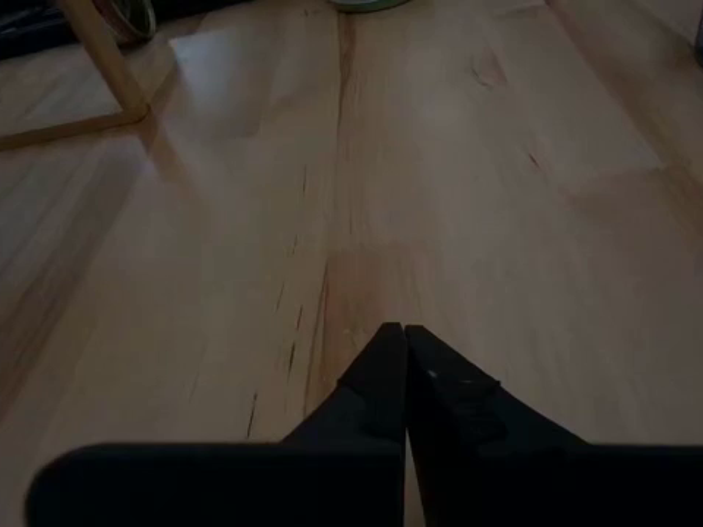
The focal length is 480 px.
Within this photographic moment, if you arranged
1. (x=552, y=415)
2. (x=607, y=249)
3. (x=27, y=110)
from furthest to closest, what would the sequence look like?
(x=27, y=110) → (x=607, y=249) → (x=552, y=415)

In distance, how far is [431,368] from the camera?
8.1 cm

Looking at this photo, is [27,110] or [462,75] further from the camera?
[27,110]

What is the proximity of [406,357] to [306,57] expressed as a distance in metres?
0.289

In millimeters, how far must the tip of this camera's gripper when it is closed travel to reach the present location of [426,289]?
53

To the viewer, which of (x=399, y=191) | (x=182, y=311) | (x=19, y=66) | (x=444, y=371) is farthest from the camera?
(x=19, y=66)

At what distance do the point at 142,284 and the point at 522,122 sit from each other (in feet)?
0.591

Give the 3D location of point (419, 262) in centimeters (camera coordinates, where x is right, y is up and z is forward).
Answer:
(2.4, 0.0, 16.9)

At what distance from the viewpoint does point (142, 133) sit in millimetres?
296

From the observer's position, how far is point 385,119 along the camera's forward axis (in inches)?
9.64

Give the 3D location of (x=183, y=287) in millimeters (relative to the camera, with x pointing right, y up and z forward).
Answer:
(-66, -10, 188)

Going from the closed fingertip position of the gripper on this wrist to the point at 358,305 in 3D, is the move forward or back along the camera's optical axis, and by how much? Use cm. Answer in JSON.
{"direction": "forward", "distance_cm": 5.2}

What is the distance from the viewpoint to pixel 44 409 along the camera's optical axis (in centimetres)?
16.0

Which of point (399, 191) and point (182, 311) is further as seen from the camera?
point (399, 191)

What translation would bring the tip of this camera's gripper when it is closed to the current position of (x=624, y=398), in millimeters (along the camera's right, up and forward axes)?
(57, -15, 10)

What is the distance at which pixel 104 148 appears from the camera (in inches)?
11.59

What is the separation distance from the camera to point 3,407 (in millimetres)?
165

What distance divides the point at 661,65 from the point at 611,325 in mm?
164

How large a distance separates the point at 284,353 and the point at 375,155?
0.110 meters

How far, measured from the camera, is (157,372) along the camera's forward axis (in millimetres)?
160

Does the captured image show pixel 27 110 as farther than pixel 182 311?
Yes

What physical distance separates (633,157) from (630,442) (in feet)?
0.393

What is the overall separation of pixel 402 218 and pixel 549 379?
0.280 ft

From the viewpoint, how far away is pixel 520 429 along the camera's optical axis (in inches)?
2.40

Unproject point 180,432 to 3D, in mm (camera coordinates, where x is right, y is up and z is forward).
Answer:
(-51, -51, 142)

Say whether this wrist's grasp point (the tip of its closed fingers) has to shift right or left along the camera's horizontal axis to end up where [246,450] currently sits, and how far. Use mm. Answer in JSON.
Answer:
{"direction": "left", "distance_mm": 22}

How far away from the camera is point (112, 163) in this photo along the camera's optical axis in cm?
27.8
